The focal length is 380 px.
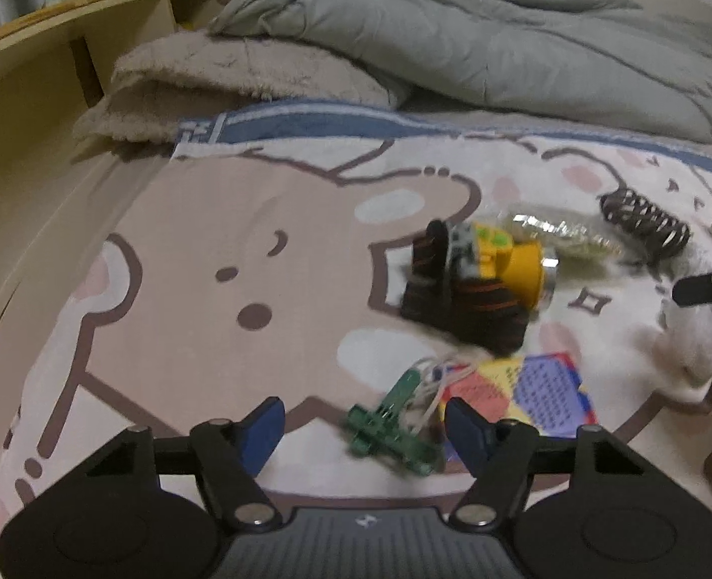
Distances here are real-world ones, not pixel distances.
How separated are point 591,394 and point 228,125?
0.48 metres

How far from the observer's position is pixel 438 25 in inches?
17.96

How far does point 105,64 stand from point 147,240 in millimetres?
736

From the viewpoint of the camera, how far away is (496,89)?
500mm

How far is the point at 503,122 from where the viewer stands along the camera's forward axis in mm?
506

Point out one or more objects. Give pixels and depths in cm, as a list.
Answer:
- beige fleece blanket (225, 81): 41.0 cm
- cartoon-bear bedsheet (189, 262): 28.4 cm

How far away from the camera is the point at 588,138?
1.332 ft

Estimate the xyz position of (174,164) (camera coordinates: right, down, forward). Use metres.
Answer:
(-0.210, -0.148, 0.385)

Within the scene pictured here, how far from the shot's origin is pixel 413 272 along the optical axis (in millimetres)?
275

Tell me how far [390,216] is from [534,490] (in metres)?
0.25

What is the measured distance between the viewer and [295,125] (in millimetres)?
424

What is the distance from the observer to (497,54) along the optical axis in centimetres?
47.9

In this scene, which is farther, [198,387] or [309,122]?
[309,122]

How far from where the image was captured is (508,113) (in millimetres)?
530

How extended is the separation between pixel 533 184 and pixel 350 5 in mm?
350

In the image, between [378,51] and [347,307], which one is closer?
[347,307]

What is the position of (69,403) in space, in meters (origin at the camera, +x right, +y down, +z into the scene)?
(-0.184, 0.068, 0.180)

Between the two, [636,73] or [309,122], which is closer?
[309,122]
